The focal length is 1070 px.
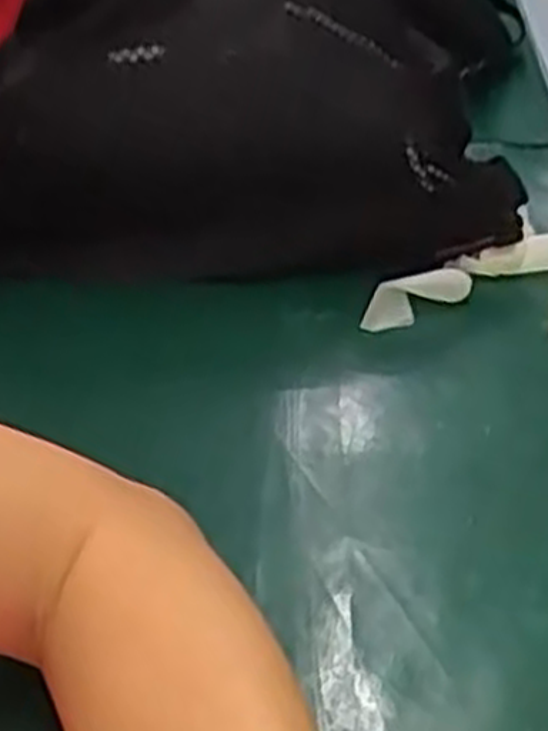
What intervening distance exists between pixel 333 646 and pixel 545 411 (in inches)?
5.68

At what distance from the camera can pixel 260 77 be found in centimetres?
51.1

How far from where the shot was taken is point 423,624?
346mm

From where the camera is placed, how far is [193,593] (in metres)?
0.284

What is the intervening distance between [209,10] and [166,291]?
5.47 inches

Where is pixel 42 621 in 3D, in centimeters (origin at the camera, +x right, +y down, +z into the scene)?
(-6.3, 7.0, 28.5)

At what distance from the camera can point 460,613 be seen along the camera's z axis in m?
0.349

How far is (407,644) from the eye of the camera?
0.341m

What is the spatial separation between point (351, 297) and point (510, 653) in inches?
7.79

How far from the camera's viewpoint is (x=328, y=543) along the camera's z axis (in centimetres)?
37.9

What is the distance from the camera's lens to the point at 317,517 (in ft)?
1.269

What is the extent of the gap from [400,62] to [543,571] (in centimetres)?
27.1

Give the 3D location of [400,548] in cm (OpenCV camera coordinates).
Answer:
(4.4, 6.4, 37.5)

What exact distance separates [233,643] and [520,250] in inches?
11.40

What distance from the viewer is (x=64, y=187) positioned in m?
0.509

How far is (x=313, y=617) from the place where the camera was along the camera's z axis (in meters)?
0.354

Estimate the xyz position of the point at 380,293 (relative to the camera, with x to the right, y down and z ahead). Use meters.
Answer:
(0.046, -0.031, 0.477)

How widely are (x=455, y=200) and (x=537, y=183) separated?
83mm
